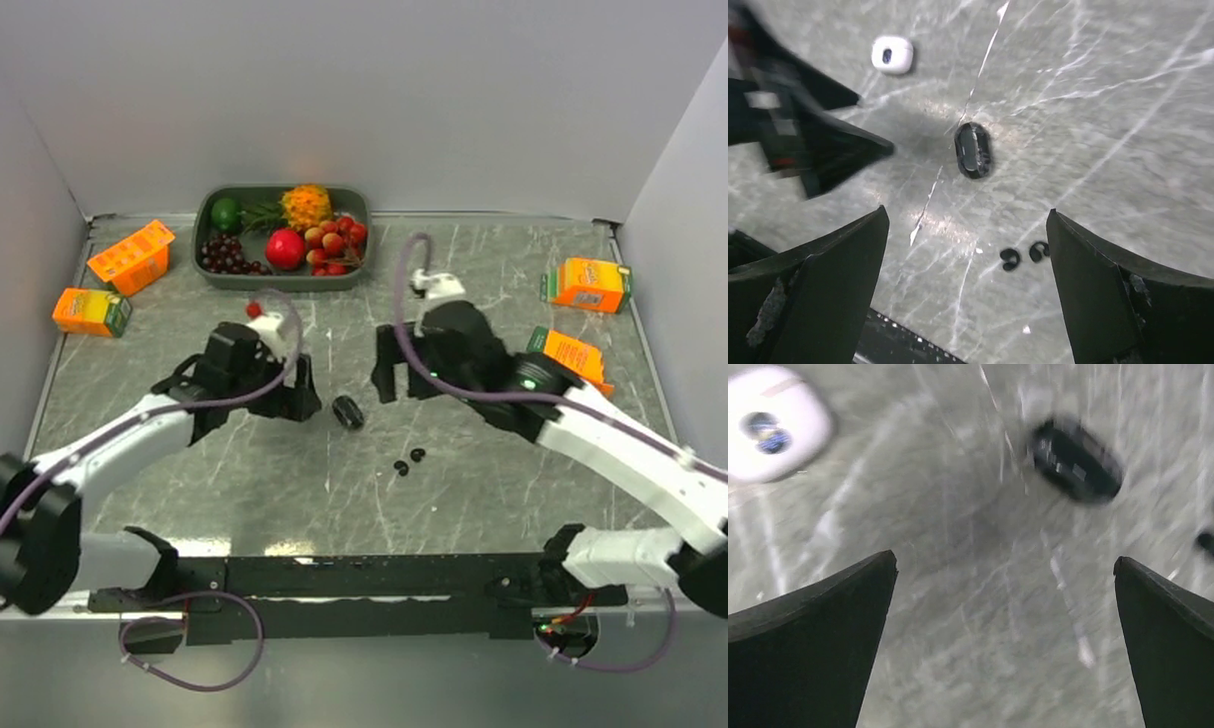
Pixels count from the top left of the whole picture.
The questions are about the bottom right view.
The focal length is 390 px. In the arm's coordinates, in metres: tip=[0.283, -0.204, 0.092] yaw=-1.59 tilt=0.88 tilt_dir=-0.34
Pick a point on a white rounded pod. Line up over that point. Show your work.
White rounded pod: pixel (764, 422)
Going straight down, the gripper lands at: (958, 538)
Offset right in the picture ~ -0.093 m
Offset up in the picture ~ 0.057 m
Picture right, in the arm's axes = (cos(yaw), sin(yaw)) = (cos(-1.59), sin(-1.59)) = (-0.019, -1.000)
Picture up, in the arm's axes = (-sin(yaw), cos(yaw)) = (1.000, -0.019)
Move = offset right * picture right + offset up * picture up = -0.093 * (-0.019, -1.000) + 0.057 * (1.000, -0.019) = (0.059, 0.092) m
Target = tip + move = (0.283, -0.204) + (0.059, 0.092) = (0.342, -0.112) m
Length of the move = sqrt(0.059**2 + 0.092**2) = 0.109 m
Lined up before the move (within 0.02 m)? 0.109 >= 0.02, so no
